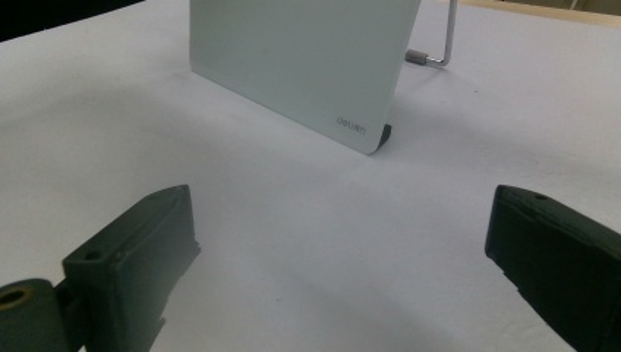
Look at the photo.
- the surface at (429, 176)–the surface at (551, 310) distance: 4 inches.
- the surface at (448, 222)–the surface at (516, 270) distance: 3 inches.
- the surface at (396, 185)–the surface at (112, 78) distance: 11 inches.
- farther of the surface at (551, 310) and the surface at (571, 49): The surface at (571, 49).
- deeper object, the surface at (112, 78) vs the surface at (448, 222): The surface at (112, 78).
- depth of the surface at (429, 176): 7 inches.
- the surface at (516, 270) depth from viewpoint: 3 inches.
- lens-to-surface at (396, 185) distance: 7 inches.
